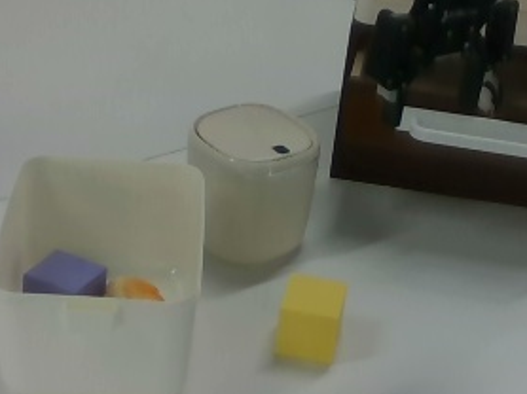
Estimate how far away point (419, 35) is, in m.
0.96
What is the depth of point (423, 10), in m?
0.95
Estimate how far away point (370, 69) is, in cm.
97.0
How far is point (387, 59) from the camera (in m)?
0.95
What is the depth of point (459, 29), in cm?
97.8
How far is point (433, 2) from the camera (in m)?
0.94
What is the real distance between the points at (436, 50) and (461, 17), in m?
0.04
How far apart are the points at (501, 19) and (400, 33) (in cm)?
11.7
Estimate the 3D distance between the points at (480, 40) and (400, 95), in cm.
8.5
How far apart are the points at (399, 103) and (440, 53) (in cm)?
5.4
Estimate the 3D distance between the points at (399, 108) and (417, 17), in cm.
8.0
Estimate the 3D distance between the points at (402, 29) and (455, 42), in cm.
6.9
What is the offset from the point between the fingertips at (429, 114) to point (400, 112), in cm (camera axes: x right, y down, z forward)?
-3.0, 0.2, -3.9
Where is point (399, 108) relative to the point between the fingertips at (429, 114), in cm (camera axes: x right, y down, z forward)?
-3.2, -0.1, -4.2
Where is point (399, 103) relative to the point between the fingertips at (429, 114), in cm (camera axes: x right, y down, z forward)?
-3.2, -0.5, -4.4
